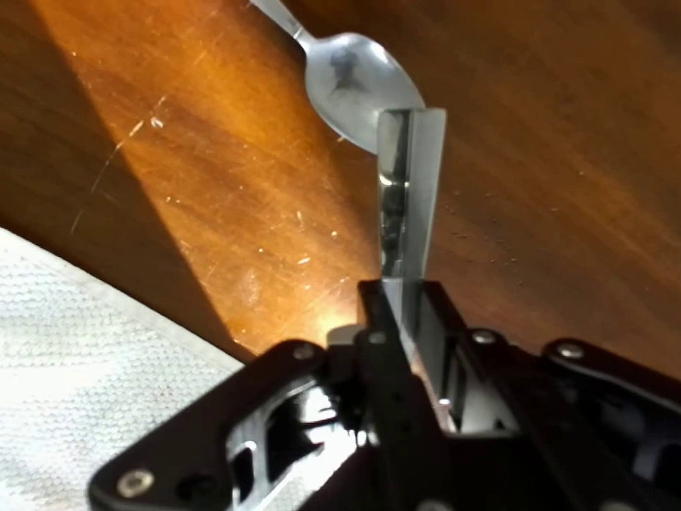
Tell me how far into the scene the point at (176, 359) sits, measured from the camera. Report lengths in cm. Answer in JSON. -> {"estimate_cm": 24.9}
Is the camera closer to the point at (494, 113) than to the point at (422, 124)? Answer in JSON. -> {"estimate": false}
From the camera's point of view, is the point at (243, 421) or the point at (161, 304) farther away? Answer in JSON. -> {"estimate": "point at (161, 304)"}
